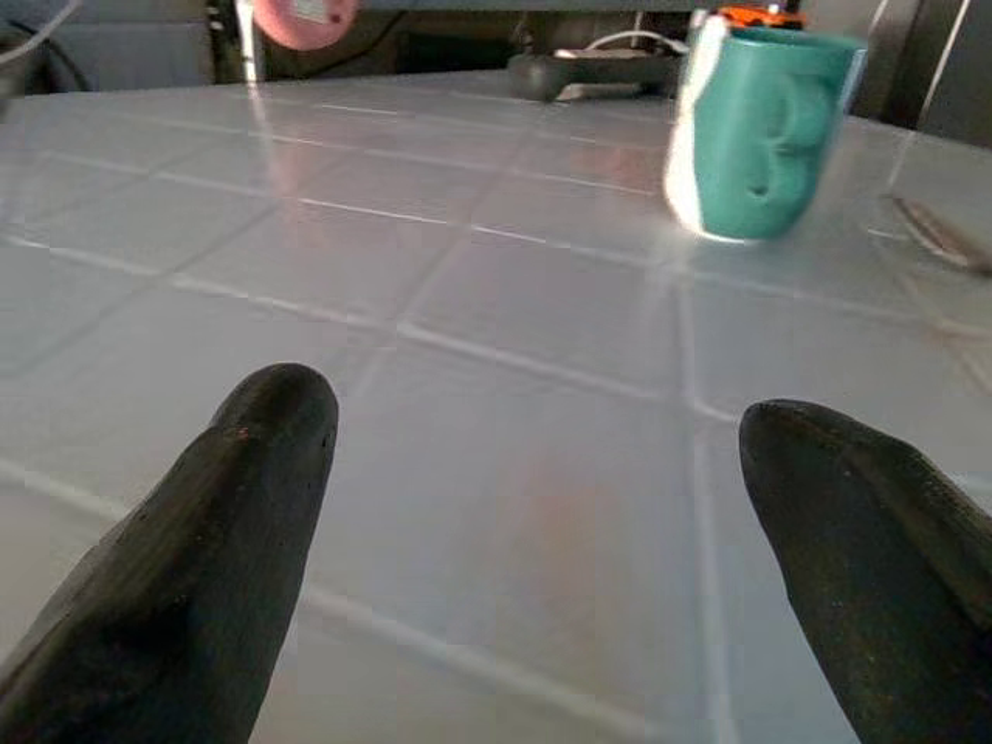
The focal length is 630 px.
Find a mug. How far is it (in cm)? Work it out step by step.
Position in the image: (766, 93)
Opposite edges: (676, 119), (828, 146)
Size in pixels = sqrt((828 - 676)**2 + (146 - 119)**2) = 154 px
True size ~ 7.1 cm
Distance = focal length * true size / size in pixels = 630 * 7.1 / 154 = 29.0 cm
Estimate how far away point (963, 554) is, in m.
0.061
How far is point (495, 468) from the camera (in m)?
0.183
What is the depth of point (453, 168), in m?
0.422
